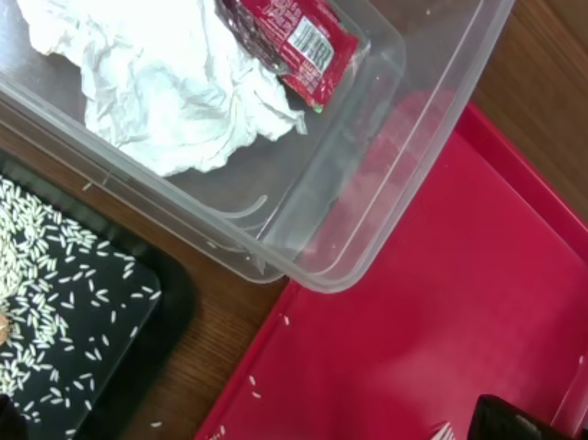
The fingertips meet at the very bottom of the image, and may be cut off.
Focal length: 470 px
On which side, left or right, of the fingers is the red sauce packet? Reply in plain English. I'd say right.
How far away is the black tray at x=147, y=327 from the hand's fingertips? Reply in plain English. Roughly 179 mm.
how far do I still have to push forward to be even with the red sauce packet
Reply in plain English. Estimated 226 mm.
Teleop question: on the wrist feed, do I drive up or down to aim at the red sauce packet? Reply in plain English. Up, in the camera frame.
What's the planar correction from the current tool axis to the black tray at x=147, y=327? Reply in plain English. It's 57 mm to the left and 81 mm down.
